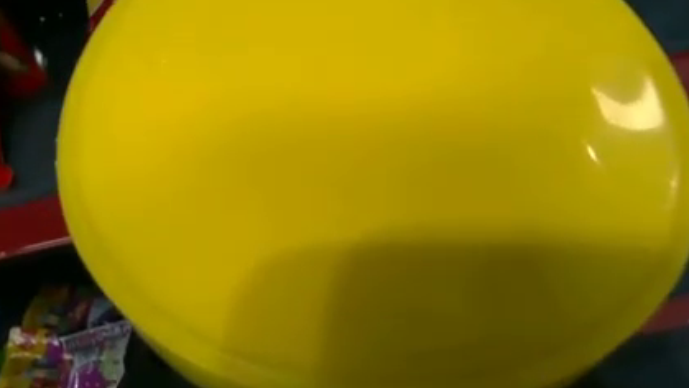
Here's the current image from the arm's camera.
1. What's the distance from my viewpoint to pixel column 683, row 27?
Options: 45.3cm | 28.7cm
45.3cm
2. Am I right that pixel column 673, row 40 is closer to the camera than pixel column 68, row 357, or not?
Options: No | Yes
Yes
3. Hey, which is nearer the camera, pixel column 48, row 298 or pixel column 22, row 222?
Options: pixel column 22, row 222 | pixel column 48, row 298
pixel column 22, row 222
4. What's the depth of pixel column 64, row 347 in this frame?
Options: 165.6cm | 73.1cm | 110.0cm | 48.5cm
73.1cm
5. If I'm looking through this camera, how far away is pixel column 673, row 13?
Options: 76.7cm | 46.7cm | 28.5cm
46.7cm
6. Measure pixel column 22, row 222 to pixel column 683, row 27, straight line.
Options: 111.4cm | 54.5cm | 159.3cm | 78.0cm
54.5cm
